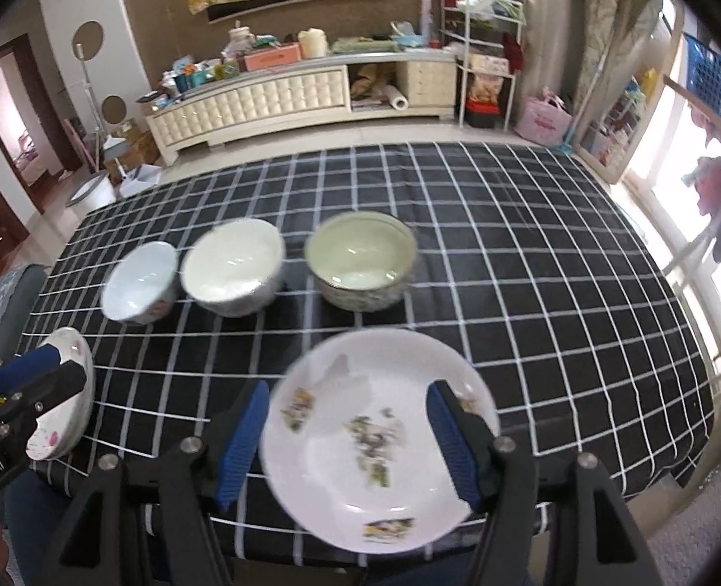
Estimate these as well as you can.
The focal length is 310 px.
**Question:** Point to a flowered plate, then give the depth in inches.
**Answer:** column 381, row 445, 8.6 in

**Question:** Between the spot at pixel column 473, row 154 and the spot at pixel column 104, row 225, how far is it?
**Answer:** The distance separating the spot at pixel column 104, row 225 and the spot at pixel column 473, row 154 is roughly 28.7 in.

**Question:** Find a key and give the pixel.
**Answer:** No key in view, so I can't say.

**Question:** Is the spot at pixel column 571, row 338 more remote from the camera than the spot at pixel column 368, row 124?
**Answer:** No

